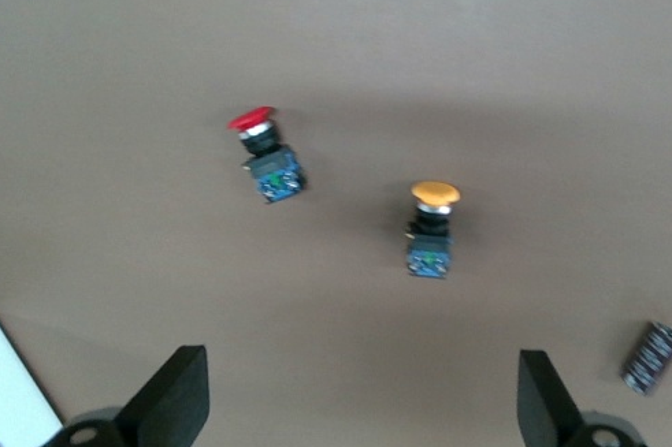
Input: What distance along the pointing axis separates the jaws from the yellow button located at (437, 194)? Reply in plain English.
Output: I'd say 29.1 centimeters.
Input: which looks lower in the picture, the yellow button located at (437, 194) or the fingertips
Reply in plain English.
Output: The fingertips are lower in the picture.
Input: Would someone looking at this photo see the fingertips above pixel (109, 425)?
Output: Yes.
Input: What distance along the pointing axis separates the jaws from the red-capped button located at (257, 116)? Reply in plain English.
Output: I'd say 28.5 centimeters.
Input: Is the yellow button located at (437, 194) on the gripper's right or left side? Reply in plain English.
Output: The yellow button located at (437, 194)? right.
